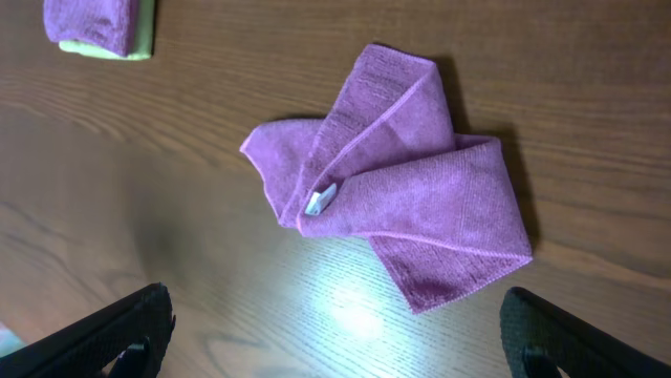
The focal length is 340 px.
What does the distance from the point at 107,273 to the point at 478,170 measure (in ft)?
1.780

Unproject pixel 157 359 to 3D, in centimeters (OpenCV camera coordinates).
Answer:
(-4.6, 4.6, 8.9)

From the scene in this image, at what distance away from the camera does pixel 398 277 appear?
290mm

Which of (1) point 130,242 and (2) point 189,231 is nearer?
(2) point 189,231

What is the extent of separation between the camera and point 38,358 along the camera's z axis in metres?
0.056

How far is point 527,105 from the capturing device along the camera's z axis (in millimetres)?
249

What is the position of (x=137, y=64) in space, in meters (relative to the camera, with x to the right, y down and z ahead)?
(-0.258, -0.163, 0.448)

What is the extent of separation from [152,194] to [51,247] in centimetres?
29.7

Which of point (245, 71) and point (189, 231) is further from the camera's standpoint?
point (189, 231)

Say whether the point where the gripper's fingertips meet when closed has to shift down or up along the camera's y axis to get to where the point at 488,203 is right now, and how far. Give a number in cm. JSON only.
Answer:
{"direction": "up", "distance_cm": 2.4}

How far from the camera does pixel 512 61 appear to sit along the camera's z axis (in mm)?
251

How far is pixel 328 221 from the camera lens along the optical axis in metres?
0.273

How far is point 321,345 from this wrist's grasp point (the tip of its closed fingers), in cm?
28.1

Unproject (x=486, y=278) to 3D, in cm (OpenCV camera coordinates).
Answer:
(12.1, 7.1, 26.4)

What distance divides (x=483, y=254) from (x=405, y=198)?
68 mm

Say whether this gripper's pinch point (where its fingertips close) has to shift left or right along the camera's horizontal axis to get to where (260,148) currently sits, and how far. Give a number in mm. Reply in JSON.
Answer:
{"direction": "left", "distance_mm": 73}

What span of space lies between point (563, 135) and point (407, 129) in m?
0.109

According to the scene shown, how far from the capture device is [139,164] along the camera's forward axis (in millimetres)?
460

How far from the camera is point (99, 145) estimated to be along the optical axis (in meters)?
0.501

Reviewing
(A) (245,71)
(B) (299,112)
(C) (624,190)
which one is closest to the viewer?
(C) (624,190)

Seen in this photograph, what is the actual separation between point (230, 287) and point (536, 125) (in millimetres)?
349

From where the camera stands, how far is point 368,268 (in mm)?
316

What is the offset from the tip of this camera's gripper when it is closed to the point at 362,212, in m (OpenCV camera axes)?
(0.023, -0.015, 0.171)

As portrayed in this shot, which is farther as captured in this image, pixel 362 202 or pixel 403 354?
pixel 403 354

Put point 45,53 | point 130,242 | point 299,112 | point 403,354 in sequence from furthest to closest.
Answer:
point 45,53 → point 130,242 → point 299,112 → point 403,354

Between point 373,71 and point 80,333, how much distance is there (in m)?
0.279

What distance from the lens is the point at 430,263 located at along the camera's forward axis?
0.938 ft
